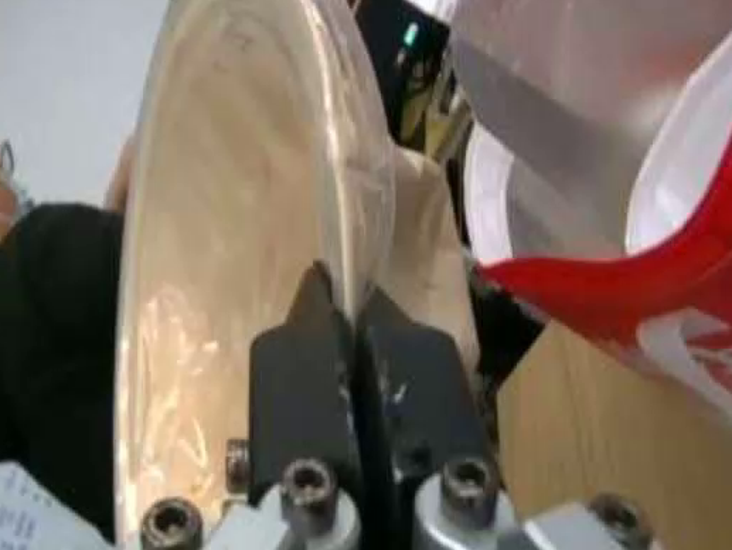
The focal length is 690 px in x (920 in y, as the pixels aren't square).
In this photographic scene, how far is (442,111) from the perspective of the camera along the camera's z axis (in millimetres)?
1576

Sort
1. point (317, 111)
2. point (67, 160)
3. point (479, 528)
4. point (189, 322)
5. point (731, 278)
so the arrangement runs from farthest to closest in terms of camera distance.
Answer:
point (67, 160), point (731, 278), point (189, 322), point (317, 111), point (479, 528)

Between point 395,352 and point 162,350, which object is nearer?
point 395,352

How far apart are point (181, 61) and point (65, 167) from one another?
146.74 inches

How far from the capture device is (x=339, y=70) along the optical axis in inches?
5.64

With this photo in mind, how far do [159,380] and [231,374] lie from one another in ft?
0.082

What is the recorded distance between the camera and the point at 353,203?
0.446ft

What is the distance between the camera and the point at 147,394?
21.6cm

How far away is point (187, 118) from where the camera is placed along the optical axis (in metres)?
0.204

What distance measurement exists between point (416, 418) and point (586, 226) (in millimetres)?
399

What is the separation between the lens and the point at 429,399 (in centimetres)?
11.2

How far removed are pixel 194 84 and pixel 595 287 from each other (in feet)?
0.629

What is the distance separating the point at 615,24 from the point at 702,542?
30.6cm

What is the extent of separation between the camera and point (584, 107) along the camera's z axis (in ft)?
1.872

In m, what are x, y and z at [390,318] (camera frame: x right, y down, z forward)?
(0.004, 0.006, 0.129)

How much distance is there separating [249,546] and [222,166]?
0.438 ft

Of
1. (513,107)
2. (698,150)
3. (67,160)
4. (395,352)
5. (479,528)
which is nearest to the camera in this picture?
(479,528)

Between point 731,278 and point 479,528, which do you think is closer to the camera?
point 479,528

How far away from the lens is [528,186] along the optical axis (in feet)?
1.514

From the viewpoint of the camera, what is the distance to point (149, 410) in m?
0.215

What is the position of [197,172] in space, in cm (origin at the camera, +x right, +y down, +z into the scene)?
(-5.2, -2.4, 20.8)

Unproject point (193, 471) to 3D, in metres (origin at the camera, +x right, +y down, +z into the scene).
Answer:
(-0.054, 0.046, 0.208)

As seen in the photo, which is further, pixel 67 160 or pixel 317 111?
pixel 67 160
